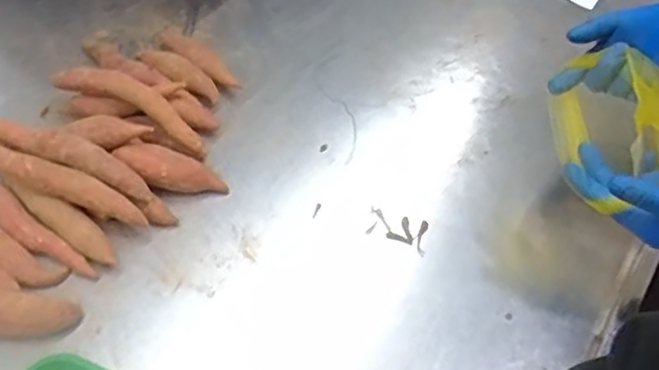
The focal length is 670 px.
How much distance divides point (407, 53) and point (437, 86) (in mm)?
63

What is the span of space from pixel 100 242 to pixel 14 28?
13.67 inches

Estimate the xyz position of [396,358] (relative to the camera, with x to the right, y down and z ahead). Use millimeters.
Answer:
(64, 164, 640)

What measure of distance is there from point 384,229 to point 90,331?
30.5cm

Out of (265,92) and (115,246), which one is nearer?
(115,246)

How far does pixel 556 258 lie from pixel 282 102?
35.4 centimetres

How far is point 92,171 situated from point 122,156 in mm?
35

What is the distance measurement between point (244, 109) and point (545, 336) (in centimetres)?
41.2

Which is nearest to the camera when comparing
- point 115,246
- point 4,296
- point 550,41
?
point 4,296

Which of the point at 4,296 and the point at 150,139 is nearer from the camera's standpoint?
the point at 4,296

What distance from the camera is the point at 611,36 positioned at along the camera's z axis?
67.6 centimetres

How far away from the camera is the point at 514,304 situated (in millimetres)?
672

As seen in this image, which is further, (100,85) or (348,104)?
(348,104)

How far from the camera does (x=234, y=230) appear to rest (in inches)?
27.61

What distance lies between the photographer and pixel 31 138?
26.25 inches

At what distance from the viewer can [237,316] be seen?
65.2 cm

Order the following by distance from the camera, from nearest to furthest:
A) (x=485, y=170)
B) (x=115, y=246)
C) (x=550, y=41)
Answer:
(x=115, y=246) → (x=485, y=170) → (x=550, y=41)

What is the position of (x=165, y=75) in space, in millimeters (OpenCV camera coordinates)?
(-188, -127, 771)

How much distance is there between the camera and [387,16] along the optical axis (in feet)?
2.860

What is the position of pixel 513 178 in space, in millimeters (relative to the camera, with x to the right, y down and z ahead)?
(207, -7, 747)

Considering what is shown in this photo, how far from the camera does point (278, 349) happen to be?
63.8cm

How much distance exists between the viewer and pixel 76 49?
2.664 feet

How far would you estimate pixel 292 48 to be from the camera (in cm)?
83.7
